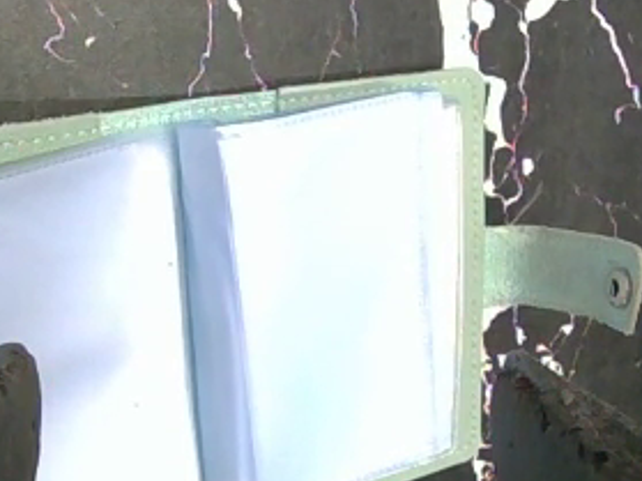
In camera coordinates, point (12, 327) has a depth of 0.190 metres.
In camera coordinates, point (364, 148) has a depth of 0.223 metres.
In camera coordinates, point (79, 130) has a depth of 0.198 metres.
In camera coordinates, point (468, 371) has a depth of 0.262 metres.
